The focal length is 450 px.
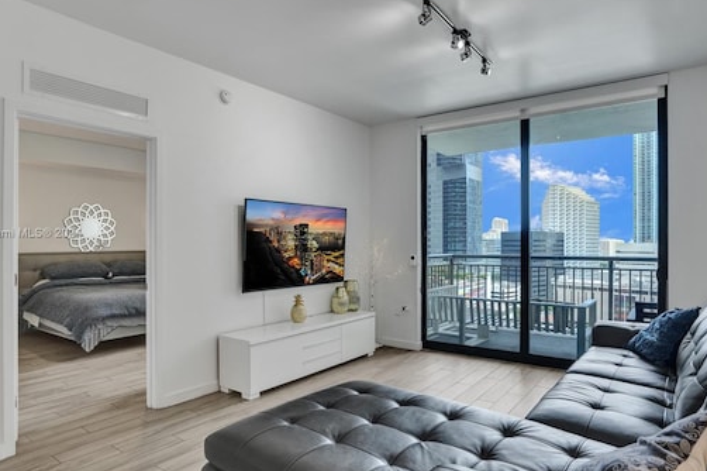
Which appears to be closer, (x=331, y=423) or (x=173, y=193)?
(x=331, y=423)

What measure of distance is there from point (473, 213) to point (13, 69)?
411cm

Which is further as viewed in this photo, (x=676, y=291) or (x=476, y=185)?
(x=476, y=185)

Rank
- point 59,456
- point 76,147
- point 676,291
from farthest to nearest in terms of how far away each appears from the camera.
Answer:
point 76,147 > point 676,291 > point 59,456

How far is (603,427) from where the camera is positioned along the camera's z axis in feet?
5.98

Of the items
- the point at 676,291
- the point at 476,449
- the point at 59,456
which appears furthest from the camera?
the point at 676,291

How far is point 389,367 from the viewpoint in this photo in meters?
4.42

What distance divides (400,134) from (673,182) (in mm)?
2721

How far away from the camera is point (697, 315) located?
2.76 meters

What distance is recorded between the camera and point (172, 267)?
3379 millimetres

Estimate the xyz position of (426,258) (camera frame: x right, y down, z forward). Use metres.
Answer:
(0.84, 0.27, 5.20)

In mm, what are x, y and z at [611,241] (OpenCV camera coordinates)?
(2409, 58, 4203)

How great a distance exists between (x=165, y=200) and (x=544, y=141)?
3555mm

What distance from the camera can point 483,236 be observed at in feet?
16.0

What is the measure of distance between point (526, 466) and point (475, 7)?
244 centimetres

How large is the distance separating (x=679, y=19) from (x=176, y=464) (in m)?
4.00

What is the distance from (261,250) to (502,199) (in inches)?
100

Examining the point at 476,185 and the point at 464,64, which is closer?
the point at 464,64

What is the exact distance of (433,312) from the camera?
5248 millimetres

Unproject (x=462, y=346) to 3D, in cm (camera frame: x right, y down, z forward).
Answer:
(119, 120, 491)

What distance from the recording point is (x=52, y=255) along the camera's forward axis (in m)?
6.32

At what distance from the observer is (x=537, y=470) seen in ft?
4.70

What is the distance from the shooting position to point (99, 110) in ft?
9.73
